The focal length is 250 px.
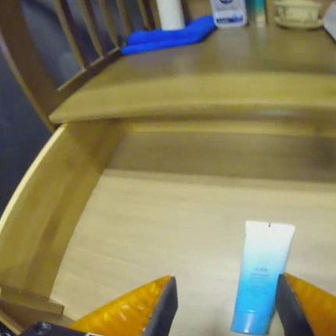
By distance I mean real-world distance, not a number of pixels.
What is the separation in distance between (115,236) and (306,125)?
10.94 inches

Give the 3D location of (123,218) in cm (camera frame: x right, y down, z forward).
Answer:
(-5.3, 6.5, 28.4)

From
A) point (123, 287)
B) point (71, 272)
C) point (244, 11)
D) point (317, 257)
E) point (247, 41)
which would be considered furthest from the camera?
point (244, 11)

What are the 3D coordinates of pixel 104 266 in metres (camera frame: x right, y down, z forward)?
(-0.075, 0.118, 0.246)

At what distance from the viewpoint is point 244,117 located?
0.306 m

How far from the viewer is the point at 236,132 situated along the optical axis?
330mm

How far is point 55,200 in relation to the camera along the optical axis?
10.70 inches

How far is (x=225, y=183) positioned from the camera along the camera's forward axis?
0.910 ft

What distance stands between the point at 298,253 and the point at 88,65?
1.249ft

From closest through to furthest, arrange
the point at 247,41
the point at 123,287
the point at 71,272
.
the point at 123,287, the point at 71,272, the point at 247,41

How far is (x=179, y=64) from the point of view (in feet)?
0.909

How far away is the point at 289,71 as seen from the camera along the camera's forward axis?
8.00 inches

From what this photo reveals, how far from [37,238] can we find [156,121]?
24.3 cm

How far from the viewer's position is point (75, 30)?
11.10 inches

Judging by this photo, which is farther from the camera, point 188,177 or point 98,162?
point 98,162

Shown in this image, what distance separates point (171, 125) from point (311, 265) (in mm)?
276

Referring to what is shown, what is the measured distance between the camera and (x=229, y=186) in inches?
10.75

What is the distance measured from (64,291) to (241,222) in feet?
0.728

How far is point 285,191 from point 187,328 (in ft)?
0.628

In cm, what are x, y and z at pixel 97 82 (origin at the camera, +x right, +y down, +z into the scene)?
(-10.0, -12.9, 30.9)

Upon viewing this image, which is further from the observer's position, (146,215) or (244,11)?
(244,11)

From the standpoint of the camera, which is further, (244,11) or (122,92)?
(244,11)

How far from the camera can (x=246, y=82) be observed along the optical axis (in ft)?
0.668
